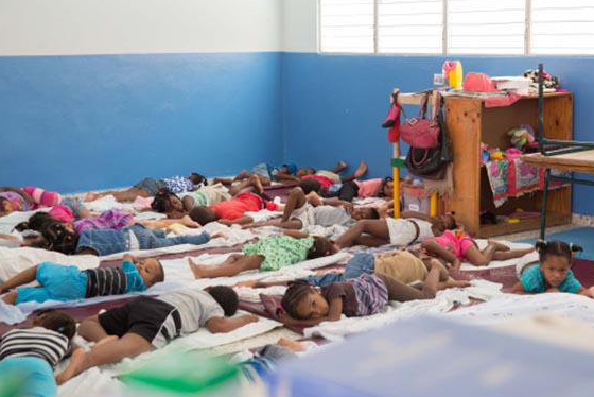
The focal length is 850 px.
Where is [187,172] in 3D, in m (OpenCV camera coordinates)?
(-1.19, -0.28, 9.24)

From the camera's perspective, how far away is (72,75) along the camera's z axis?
8289mm

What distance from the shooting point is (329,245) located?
5.86 m

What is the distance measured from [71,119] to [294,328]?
15.4ft

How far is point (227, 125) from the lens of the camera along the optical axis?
954 cm

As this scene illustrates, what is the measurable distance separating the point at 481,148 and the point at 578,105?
1.13 metres

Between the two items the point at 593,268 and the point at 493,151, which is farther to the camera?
the point at 493,151

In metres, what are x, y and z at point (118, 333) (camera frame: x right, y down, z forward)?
(-0.87, 0.66, 4.15)

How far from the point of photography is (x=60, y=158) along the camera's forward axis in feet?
27.1

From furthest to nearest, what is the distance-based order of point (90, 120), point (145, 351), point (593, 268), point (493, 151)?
1. point (90, 120)
2. point (493, 151)
3. point (593, 268)
4. point (145, 351)

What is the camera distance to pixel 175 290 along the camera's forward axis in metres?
4.48

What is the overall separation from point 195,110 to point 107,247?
11.8 feet

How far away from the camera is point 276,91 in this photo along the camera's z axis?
993 cm

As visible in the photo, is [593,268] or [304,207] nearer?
[593,268]

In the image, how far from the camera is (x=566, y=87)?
23.2 feet

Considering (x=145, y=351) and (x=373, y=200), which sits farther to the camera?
(x=373, y=200)

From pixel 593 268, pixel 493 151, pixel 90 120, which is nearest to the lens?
pixel 593 268

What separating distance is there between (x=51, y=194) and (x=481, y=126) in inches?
150

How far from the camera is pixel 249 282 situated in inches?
199

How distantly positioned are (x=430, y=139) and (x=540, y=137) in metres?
0.94

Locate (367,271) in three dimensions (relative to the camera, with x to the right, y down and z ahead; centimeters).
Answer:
(41, 43, 498)

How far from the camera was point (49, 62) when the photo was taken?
8.12 m

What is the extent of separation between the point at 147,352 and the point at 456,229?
3.14 metres
